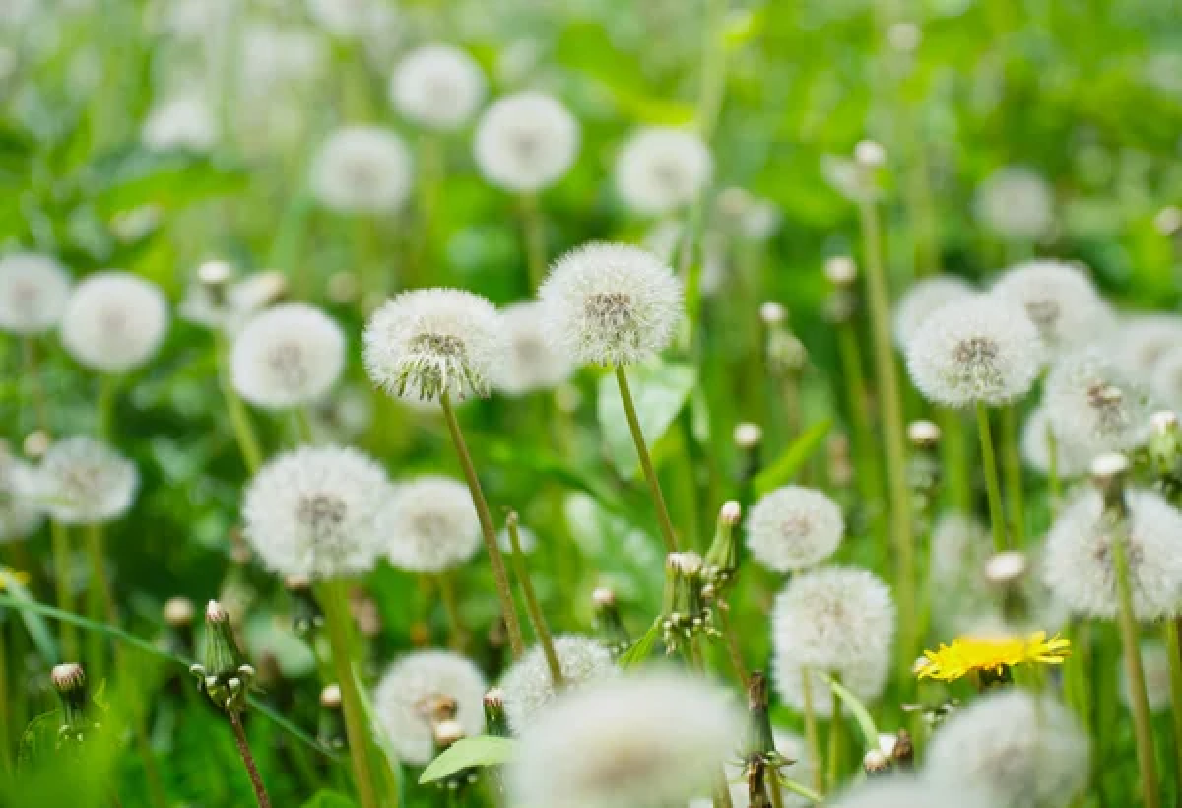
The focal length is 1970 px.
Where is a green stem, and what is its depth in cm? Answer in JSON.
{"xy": [891, 414], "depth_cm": 71.6}
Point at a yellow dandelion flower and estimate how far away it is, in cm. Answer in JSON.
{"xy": [991, 655], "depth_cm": 52.6}
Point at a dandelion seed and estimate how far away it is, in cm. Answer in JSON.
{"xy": [318, 513], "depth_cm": 56.3}
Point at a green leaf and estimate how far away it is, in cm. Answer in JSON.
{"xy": [649, 408], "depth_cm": 65.6}
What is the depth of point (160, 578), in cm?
79.6
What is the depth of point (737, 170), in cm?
92.8
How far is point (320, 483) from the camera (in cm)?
56.7
